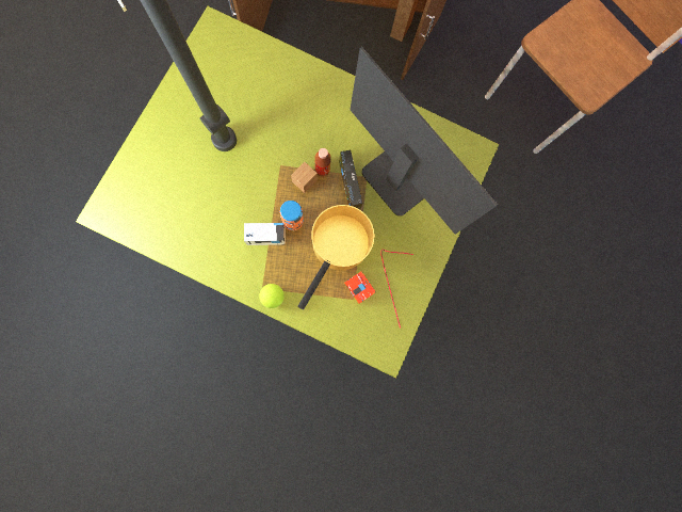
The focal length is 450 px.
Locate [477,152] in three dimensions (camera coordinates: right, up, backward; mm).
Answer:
(495, 376, -1627)

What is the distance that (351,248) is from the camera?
1538 millimetres

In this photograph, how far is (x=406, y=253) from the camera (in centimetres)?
154.6

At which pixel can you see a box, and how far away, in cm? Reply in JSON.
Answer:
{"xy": [350, 179], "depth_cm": 148.2}

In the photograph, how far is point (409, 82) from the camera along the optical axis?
7.731 feet

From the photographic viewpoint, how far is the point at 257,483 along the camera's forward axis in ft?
6.543

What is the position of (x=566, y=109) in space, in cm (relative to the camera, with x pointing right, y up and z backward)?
(119.4, 77.6, -238.4)

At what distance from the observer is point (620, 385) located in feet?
7.084

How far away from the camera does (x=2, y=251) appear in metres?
2.095

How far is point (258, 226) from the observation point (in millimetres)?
1460

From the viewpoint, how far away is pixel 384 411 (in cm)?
207.7

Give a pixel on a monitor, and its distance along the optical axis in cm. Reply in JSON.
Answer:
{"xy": [413, 155], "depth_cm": 131.2}

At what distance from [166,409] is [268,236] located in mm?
1089

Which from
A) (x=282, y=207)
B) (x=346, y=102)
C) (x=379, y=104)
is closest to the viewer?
(x=379, y=104)

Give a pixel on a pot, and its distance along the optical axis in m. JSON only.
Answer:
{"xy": [339, 242], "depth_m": 1.538}

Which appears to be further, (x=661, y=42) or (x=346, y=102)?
(x=661, y=42)

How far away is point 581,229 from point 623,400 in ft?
2.763

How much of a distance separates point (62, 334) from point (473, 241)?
1984 millimetres

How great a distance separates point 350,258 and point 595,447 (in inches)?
61.66

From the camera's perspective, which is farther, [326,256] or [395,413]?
[395,413]
